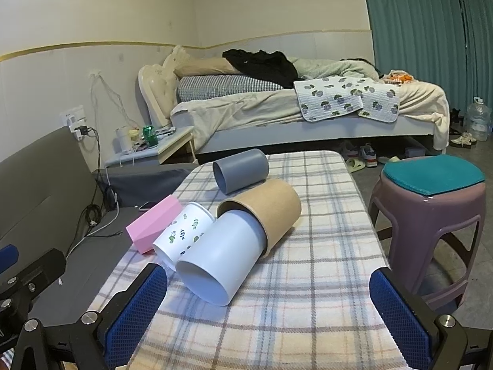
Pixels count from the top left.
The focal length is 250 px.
Question: If the white cup at (217, 265) is ranked as less distant from the camera than the grey cup at (241, 170), is that ranking correct or wrong?
Answer: correct

Question: If a depth cutoff kept only the closer of the grey cup at (241, 170) and the tan cup at (272, 202), would the grey cup at (241, 170) be kept?
Answer: no

